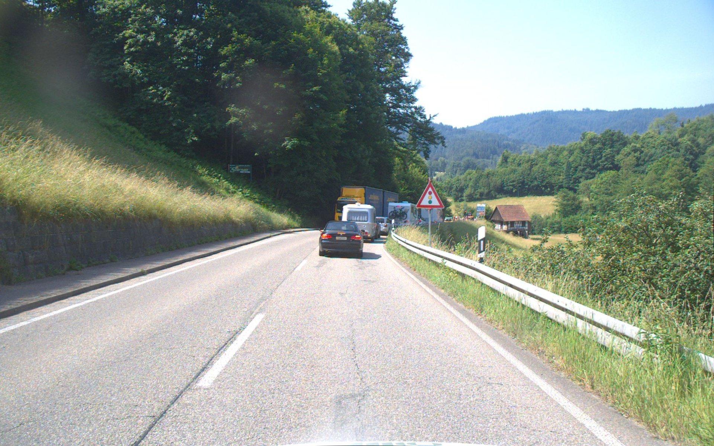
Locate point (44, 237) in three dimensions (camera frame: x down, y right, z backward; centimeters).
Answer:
(39, -720, -1359)

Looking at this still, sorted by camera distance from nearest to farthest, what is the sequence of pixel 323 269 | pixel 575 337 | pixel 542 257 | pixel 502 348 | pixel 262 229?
pixel 575 337 → pixel 502 348 → pixel 542 257 → pixel 323 269 → pixel 262 229

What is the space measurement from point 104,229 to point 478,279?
38.0 ft

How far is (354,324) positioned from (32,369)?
13.6ft

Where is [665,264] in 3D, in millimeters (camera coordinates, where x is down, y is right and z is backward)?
(795, 5564, -11039)

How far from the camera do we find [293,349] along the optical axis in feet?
23.1

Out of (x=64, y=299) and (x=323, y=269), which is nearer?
(x=64, y=299)

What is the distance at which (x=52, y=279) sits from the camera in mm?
13153

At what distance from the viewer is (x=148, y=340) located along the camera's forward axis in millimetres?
7459

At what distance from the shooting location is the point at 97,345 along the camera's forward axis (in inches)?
281

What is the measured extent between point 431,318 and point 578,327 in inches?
135

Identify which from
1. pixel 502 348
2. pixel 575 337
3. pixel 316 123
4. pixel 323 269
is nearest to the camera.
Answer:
pixel 575 337

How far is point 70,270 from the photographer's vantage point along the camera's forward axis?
1442 centimetres

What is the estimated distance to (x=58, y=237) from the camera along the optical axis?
46.9ft

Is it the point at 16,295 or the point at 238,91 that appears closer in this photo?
the point at 16,295

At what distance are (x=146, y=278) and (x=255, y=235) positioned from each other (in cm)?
2416

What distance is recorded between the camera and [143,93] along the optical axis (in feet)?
167

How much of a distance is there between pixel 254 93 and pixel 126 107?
1147 centimetres

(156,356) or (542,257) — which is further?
(542,257)

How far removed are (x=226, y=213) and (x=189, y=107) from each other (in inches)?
1142

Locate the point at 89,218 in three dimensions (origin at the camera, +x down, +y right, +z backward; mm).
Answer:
(-31, -7262, -15923)

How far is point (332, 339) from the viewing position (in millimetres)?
7576

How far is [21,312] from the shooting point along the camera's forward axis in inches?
369
